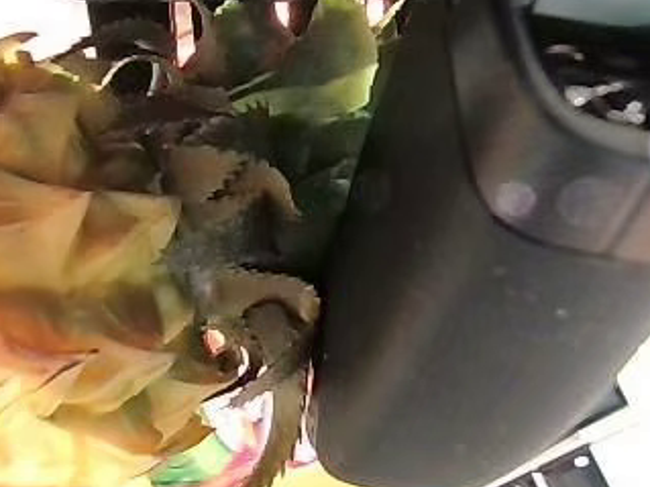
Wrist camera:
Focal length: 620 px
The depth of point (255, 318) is 0.089 m.
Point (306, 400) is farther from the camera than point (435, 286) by 0.033 m.
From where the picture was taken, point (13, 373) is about 0.071 m away.
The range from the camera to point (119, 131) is 0.084 m.
